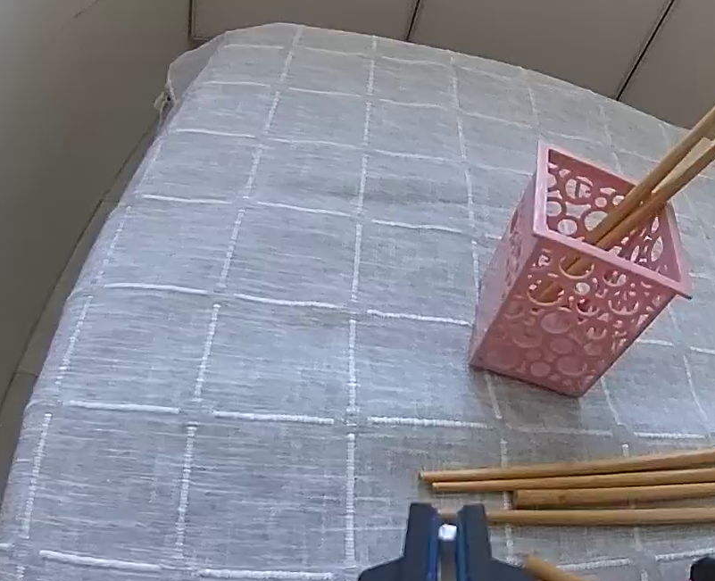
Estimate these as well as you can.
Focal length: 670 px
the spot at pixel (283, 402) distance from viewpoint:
0.243 metres
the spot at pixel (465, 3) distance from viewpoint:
0.803 metres
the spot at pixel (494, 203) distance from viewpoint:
0.359 metres
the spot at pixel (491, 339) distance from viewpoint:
0.257 metres
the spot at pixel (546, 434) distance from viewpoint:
0.251 metres
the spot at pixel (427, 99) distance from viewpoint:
0.428 metres
